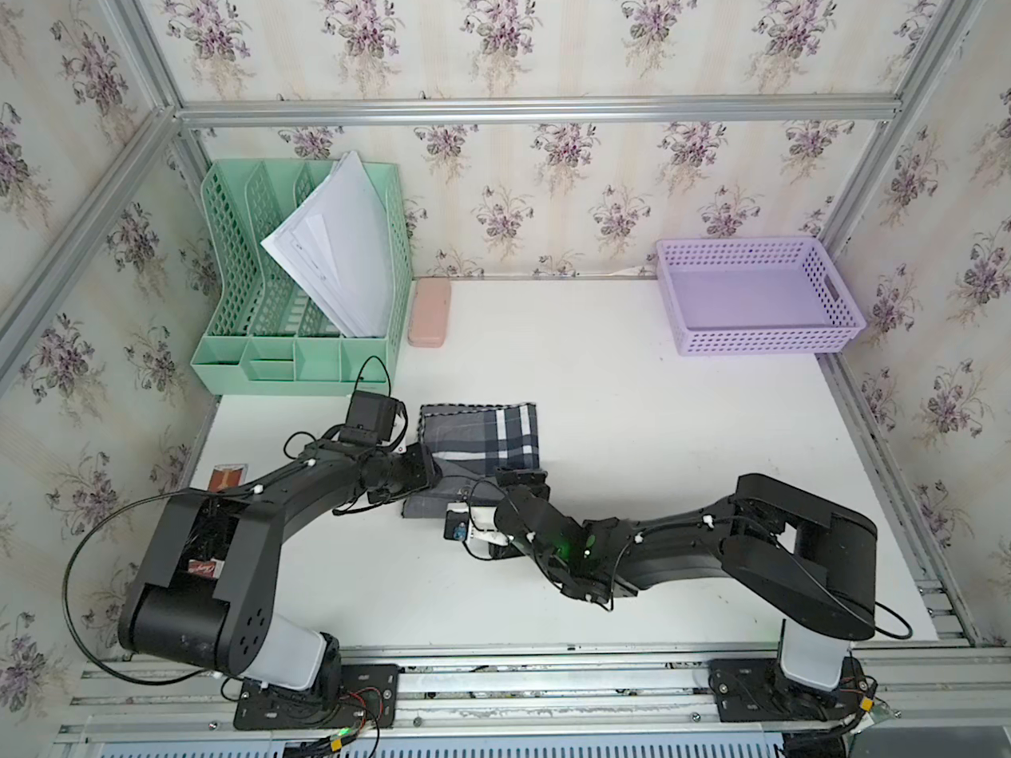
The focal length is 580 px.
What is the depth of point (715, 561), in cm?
50.5
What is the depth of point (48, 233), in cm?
72.8
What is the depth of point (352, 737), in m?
0.703
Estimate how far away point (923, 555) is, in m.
0.897
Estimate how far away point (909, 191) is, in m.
0.988
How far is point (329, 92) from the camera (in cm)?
96.7
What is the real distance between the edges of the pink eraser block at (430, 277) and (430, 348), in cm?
17.9
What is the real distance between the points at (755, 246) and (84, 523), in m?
1.237
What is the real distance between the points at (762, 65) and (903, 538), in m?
0.783
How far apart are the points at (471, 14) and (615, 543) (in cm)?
77.4
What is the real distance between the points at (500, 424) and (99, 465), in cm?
58.6
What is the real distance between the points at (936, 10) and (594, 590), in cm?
96.8
